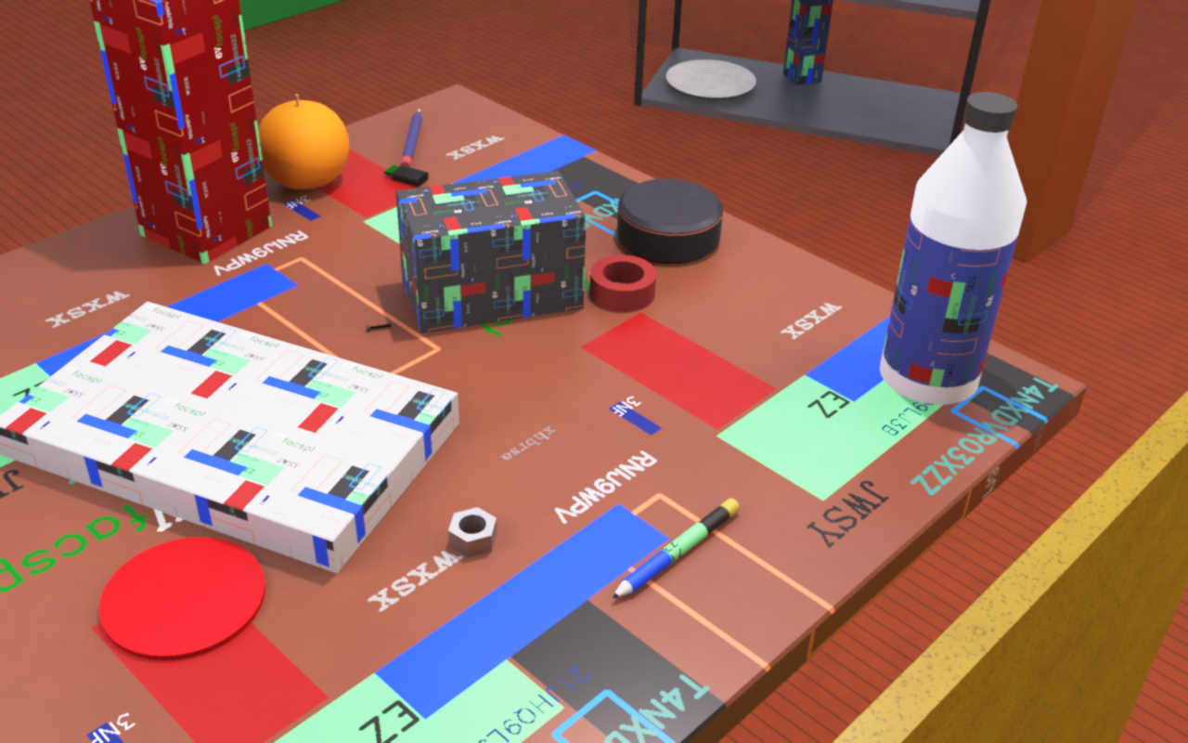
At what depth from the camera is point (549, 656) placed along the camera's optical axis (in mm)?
695

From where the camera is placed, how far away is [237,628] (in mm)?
700

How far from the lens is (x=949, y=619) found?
1.67 meters

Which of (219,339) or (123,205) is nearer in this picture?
(219,339)

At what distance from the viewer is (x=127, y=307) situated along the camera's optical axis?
0.95 metres

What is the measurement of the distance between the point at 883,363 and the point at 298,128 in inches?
20.08

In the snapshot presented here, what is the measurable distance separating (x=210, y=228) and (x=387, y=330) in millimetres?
176

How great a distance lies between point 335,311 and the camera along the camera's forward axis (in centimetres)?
95.2

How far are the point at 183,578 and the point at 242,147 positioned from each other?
0.39 m

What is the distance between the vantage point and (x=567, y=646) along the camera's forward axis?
70.1 centimetres

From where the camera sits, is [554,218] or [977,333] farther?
[554,218]

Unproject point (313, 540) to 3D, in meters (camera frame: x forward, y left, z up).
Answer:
(0.730, 0.161, -0.097)

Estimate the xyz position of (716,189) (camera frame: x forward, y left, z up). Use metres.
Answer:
(2.575, -0.249, 0.369)

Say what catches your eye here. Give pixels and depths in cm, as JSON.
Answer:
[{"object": "pen", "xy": [677, 548], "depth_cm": 75.1}, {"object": "nut", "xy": [472, 524], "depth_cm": 76.7}]

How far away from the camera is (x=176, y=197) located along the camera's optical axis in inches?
38.31

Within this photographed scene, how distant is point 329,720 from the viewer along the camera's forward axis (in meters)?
0.66

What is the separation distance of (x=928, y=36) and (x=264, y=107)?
1.66m

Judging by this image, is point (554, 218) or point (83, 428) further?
point (554, 218)
